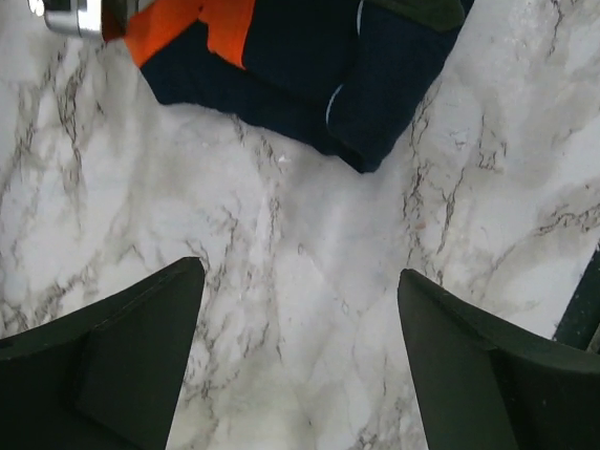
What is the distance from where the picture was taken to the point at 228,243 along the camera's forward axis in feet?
0.803

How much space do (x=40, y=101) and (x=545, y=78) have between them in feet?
0.922

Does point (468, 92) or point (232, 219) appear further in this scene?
point (232, 219)

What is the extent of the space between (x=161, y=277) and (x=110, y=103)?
15.9cm

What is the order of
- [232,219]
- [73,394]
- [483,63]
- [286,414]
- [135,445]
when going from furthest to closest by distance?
[286,414] > [232,219] > [483,63] > [135,445] > [73,394]

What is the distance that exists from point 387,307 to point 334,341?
3.9cm

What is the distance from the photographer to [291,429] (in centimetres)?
26.3

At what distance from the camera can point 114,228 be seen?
0.836 ft

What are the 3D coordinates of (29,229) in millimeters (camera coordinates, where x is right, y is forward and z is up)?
(-173, 265, -3)

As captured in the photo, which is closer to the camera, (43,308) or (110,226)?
(110,226)

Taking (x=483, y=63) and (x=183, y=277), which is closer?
(x=183, y=277)

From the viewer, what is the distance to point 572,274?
0.709 ft

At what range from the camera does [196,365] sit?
0.265 meters

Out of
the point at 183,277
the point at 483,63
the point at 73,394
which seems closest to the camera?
the point at 73,394

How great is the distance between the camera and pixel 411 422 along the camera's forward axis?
0.815 ft

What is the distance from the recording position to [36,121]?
0.250m

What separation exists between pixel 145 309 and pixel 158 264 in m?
0.159

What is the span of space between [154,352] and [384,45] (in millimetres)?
152

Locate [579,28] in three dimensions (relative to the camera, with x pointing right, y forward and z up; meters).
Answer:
(0.135, 0.194, 0.095)

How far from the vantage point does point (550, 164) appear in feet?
0.681

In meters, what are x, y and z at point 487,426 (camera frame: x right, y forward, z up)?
(0.032, 0.069, -0.035)

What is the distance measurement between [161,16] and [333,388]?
0.229 meters

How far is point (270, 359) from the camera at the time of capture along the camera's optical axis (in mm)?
255
